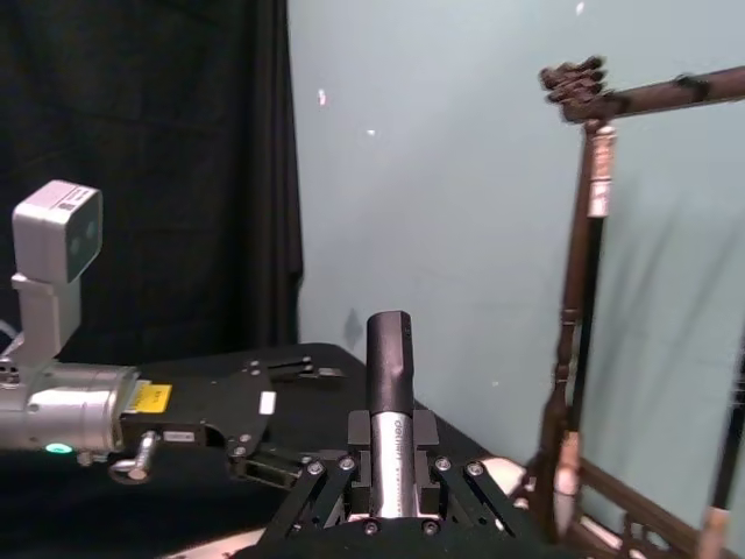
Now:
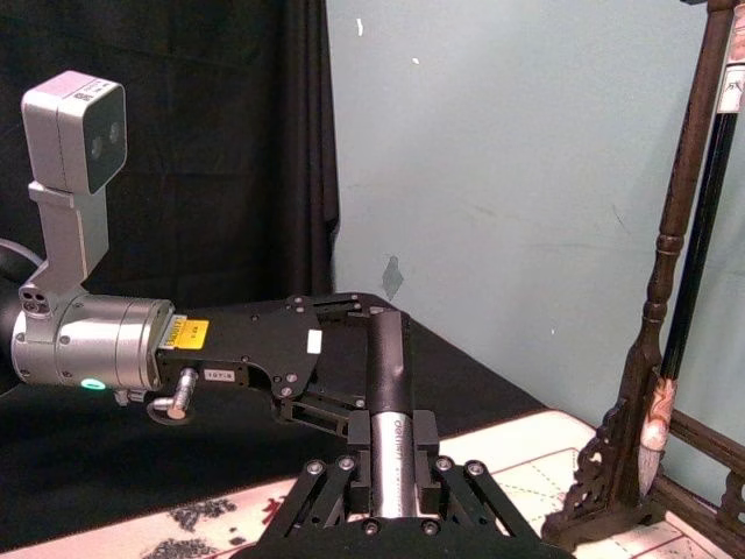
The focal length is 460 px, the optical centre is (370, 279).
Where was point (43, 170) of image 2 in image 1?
[27, 265]
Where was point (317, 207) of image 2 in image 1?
[282, 261]
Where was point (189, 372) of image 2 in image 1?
[150, 434]
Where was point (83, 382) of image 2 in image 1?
[48, 446]
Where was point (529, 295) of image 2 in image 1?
[473, 348]
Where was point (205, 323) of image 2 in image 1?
[167, 387]
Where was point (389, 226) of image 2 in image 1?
[349, 280]
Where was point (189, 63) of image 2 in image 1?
[160, 127]
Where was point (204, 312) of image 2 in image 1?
[167, 376]
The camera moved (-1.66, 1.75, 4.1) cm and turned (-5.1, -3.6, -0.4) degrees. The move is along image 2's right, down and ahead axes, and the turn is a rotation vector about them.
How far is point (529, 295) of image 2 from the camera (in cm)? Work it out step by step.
In image 1: (473, 348)
Lens distortion: small
With the camera's turn undone = (473, 348) rotated by (5.1, 3.6, 0.4) degrees = (502, 308)
Disparity in x = 502 − 529 = -27 px
Pixels from centre = 502 − 370 = 132 px
Depth = (focal length × move right − pixels from centre × move ahead) / disparity = (460 × (-1.66) − 132 × 4.1) / (-27) = (-763.6 − 541.2) / (-27) = -1304.8 / (-27) = 48.3 cm
